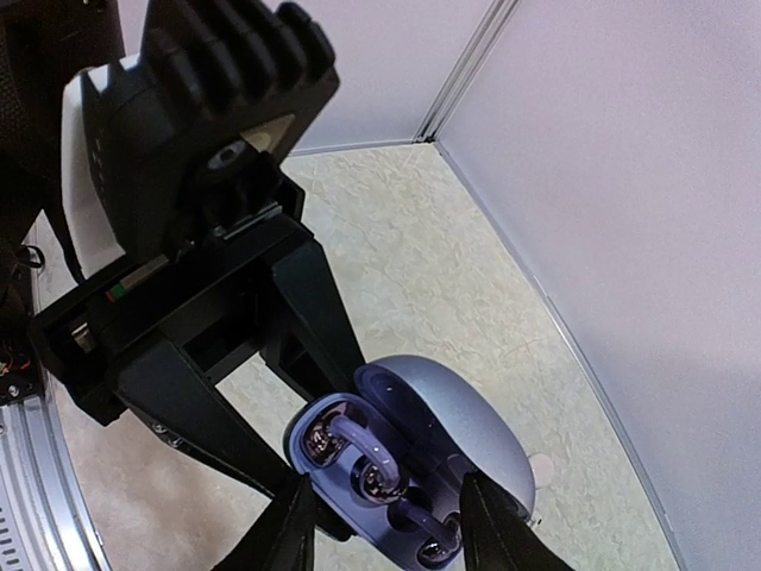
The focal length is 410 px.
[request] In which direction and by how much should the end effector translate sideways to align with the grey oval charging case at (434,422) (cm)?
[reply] 1.1 cm right.
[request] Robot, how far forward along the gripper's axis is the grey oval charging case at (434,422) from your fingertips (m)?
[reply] 0.006 m.
